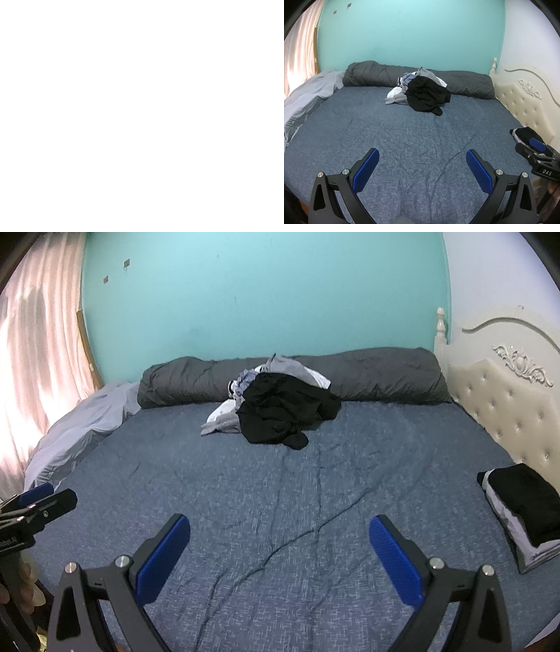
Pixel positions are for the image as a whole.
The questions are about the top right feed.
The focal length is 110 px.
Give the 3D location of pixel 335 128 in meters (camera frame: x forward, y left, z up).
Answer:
(0.481, 0.522, -0.066)

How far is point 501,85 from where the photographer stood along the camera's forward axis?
105.4cm

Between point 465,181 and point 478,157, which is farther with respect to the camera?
point 465,181

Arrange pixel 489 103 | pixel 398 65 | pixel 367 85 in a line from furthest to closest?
pixel 398 65
pixel 489 103
pixel 367 85

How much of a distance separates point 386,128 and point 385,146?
133 mm

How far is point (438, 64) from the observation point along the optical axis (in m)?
1.23

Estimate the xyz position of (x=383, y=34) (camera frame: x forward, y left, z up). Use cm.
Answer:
(94.1, 47.0, 100.5)

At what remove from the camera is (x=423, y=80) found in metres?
0.88

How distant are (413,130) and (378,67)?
86.0 cm

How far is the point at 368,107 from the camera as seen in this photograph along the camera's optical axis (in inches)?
28.34

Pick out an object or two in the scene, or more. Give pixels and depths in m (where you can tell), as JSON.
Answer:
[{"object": "blue bedspread", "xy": [404, 131], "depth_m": 0.587}, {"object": "light grey sheet", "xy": [306, 100]}]

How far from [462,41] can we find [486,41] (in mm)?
399

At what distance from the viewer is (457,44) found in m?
1.07

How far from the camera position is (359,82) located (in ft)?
3.07

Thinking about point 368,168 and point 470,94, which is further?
point 470,94

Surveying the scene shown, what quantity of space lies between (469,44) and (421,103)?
1.08m

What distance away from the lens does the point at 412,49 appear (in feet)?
3.61

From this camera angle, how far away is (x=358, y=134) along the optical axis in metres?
0.50
